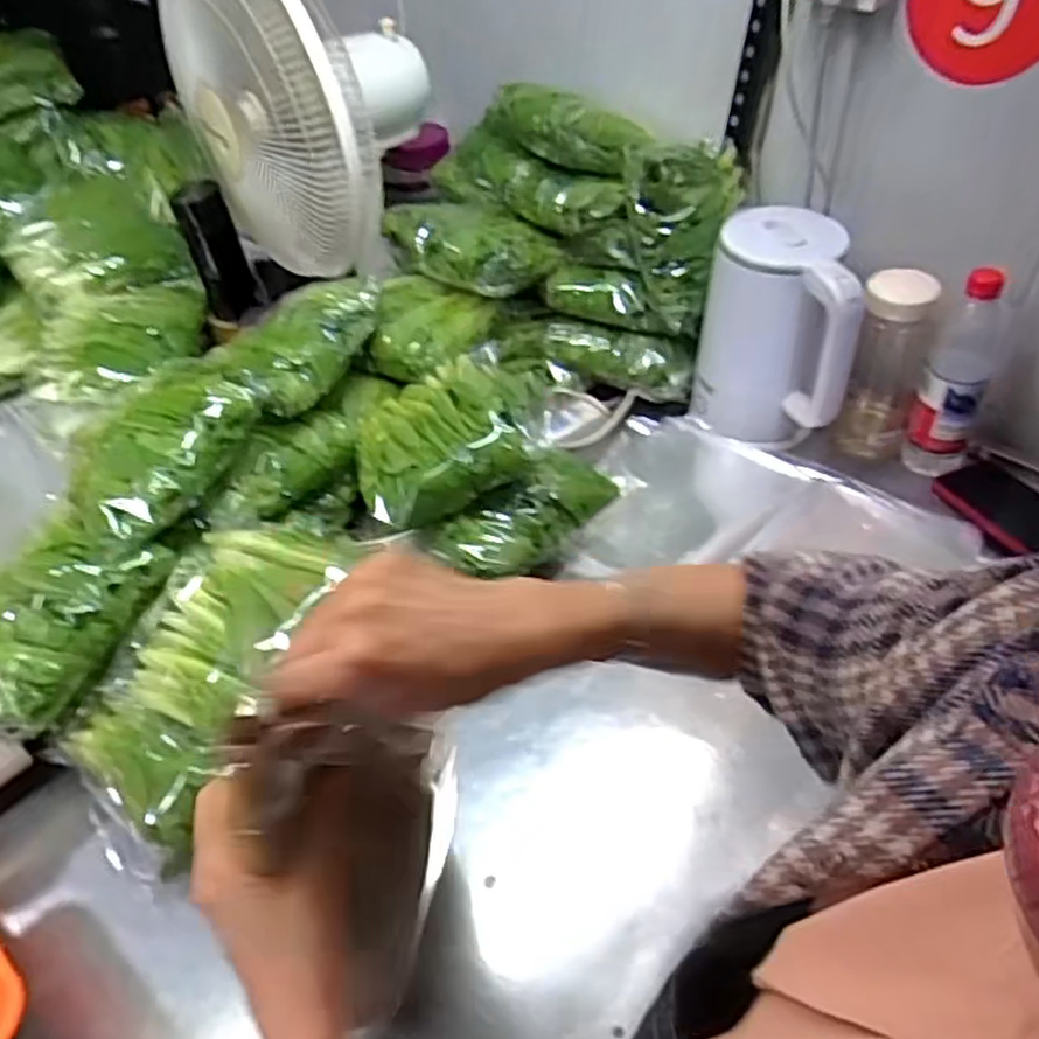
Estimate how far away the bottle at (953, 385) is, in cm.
85.1
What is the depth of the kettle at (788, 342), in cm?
91.0
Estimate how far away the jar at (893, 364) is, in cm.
89.0
